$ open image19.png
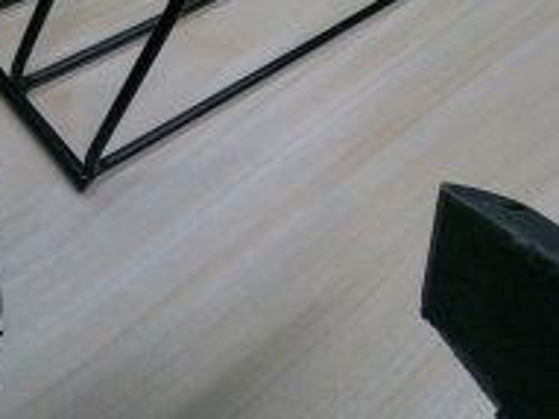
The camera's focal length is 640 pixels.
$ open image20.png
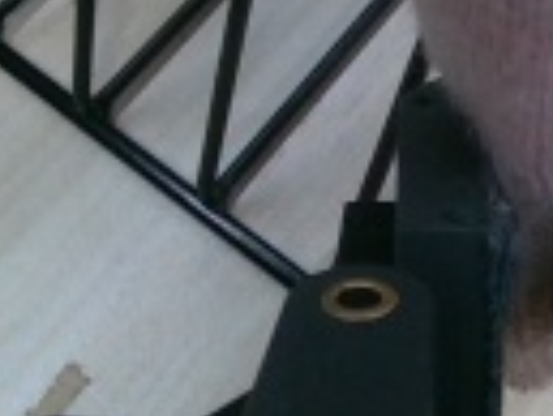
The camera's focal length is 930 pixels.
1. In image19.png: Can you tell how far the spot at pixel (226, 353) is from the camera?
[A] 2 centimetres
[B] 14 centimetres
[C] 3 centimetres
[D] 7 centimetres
B
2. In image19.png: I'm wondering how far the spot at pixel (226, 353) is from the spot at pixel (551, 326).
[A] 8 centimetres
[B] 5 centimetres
A
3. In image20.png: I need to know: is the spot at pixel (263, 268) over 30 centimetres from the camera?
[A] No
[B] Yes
A
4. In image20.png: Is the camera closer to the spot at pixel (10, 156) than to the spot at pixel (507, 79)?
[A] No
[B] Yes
A
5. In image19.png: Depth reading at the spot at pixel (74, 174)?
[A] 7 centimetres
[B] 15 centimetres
B
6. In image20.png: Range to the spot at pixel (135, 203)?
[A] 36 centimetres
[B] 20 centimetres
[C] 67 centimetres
B
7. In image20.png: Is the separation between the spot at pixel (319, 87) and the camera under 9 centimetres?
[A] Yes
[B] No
B
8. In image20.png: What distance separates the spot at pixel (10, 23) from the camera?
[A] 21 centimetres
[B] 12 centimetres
A
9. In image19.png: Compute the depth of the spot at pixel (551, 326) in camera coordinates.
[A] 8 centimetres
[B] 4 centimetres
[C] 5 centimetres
A
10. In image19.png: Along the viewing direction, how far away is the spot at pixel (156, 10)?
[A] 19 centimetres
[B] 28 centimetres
A
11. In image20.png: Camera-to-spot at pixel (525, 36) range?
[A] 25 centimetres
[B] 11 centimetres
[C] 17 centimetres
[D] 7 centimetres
D
